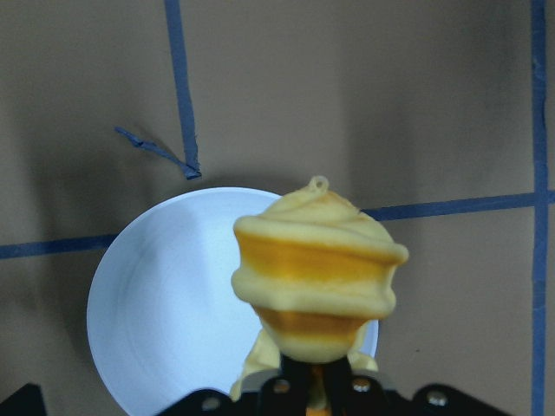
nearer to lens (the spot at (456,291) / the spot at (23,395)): The spot at (23,395)
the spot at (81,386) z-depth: 32 centimeters
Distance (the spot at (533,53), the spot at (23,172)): 36 centimeters
